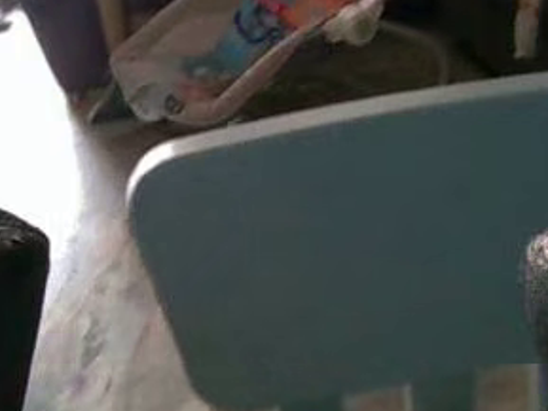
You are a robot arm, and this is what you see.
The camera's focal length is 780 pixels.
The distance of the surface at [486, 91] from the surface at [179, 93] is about 0.96 m.
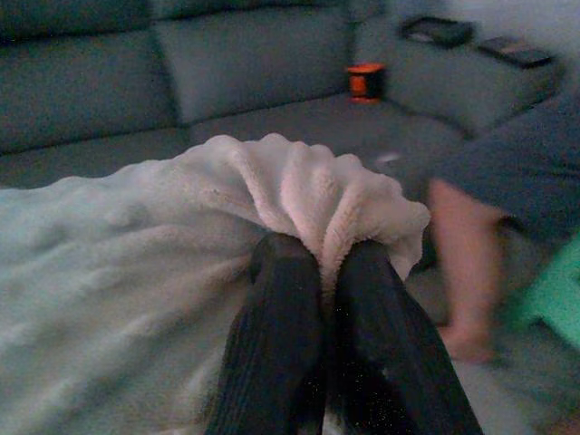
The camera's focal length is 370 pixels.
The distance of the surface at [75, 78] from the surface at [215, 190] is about 1.02 m.
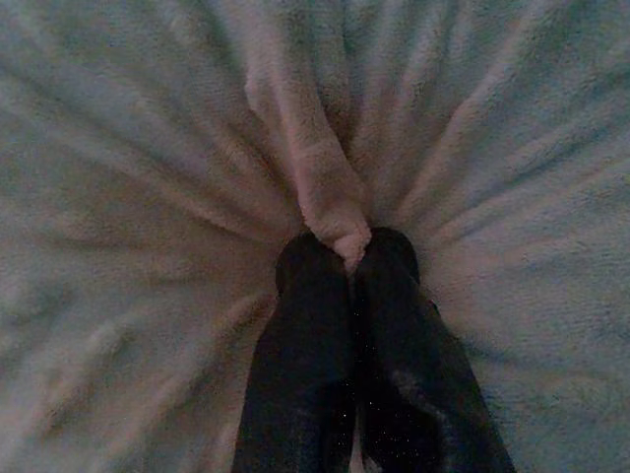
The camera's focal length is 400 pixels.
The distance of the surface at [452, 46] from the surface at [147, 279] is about 0.08 m.
